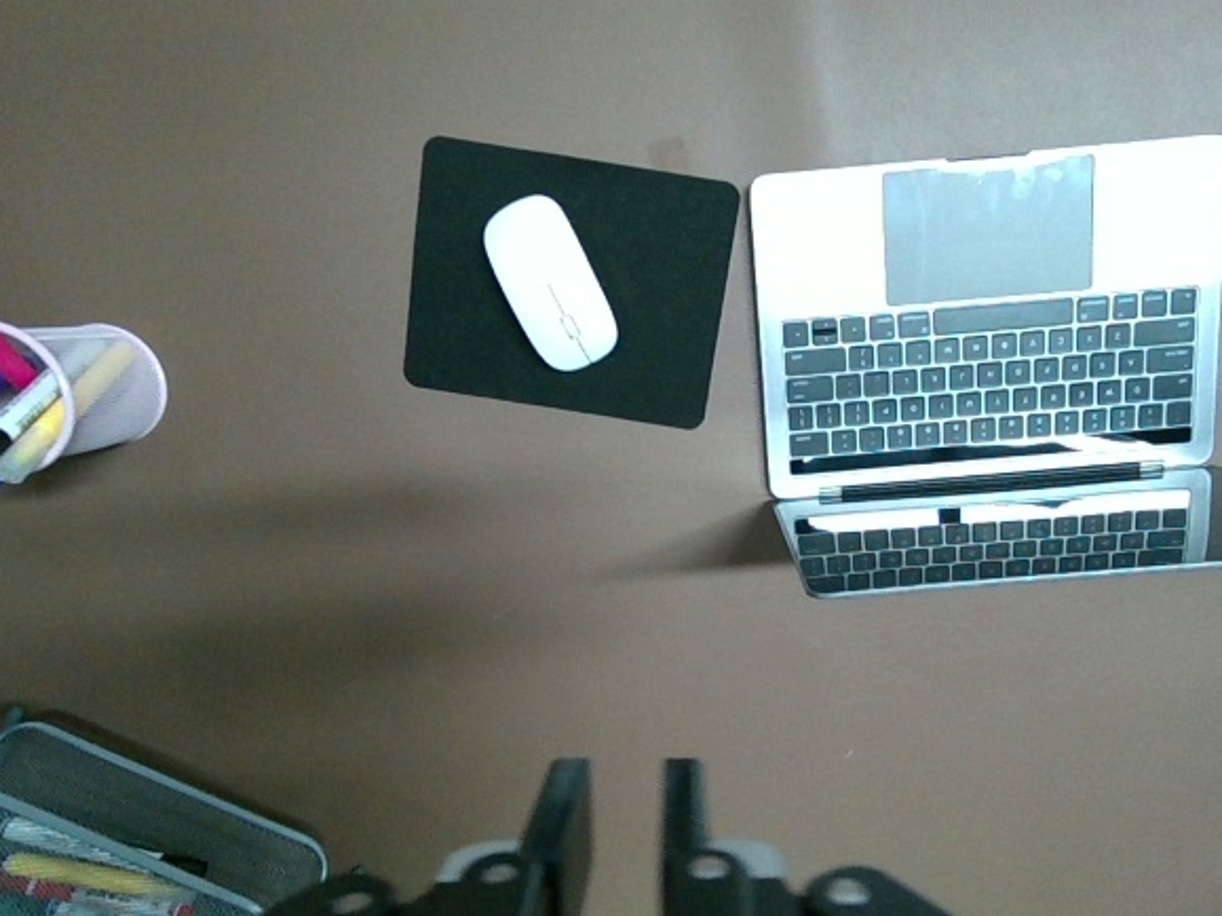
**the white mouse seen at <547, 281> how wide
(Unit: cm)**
5.7

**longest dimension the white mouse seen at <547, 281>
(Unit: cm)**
11.2

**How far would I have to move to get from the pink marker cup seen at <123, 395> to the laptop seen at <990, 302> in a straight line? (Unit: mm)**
567

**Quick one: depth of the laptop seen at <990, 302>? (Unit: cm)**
53.5

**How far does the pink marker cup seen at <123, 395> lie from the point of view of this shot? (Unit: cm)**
52.4

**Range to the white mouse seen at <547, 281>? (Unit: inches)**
20.4

